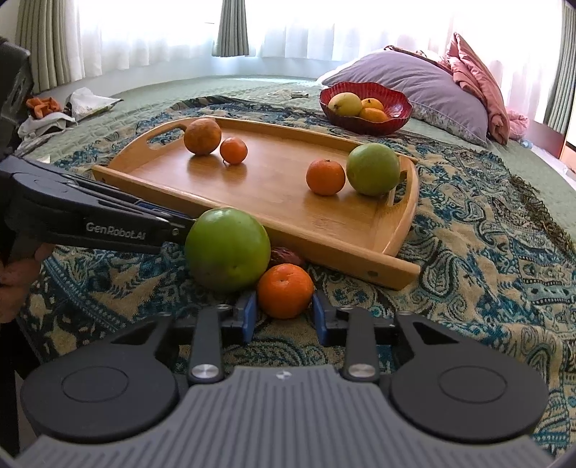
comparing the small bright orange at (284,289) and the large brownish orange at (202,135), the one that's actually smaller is the small bright orange.
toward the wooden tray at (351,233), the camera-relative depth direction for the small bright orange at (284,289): farther
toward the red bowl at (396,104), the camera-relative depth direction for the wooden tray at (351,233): farther
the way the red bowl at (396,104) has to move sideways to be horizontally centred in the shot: left.
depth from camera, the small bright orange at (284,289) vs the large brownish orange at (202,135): closer
